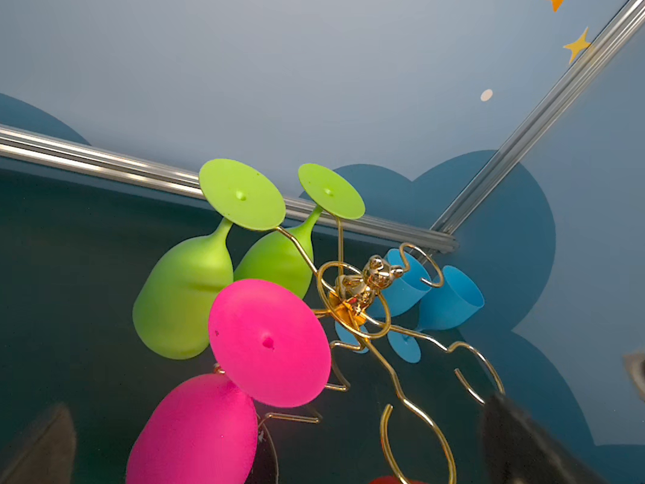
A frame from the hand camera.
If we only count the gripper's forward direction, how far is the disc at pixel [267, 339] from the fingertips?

109 millimetres

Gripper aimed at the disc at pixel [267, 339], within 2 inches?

No

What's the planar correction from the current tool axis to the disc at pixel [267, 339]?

Left: 1 millimetre; down: 89 millimetres

